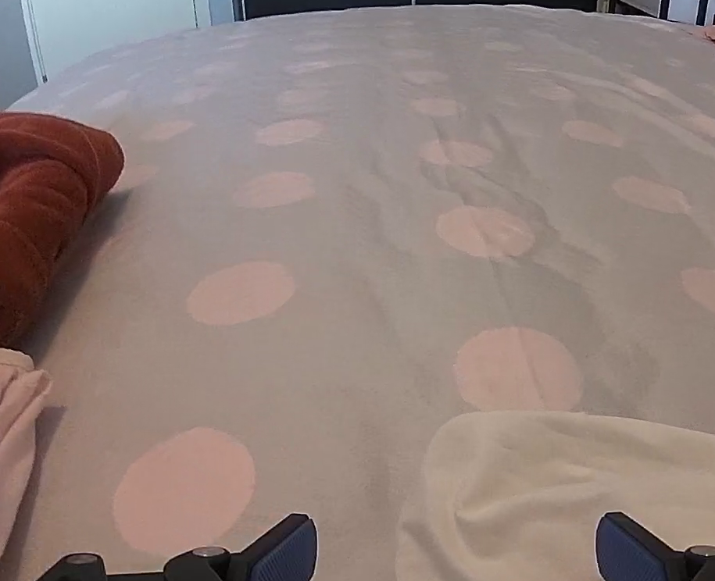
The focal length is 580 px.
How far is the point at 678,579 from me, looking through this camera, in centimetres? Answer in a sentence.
Relative to the camera, the point at 678,579 sits at a depth of 8.5 cm.

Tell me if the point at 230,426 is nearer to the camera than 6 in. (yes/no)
no

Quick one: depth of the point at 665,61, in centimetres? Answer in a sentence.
Measured from the camera, the point at 665,61 is 93.1 cm away.

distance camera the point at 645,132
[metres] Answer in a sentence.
From the lens, the point at 645,132 is about 0.607 m away.

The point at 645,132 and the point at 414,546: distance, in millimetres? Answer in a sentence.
Between the point at 645,132 and the point at 414,546, the distance is 591 mm.

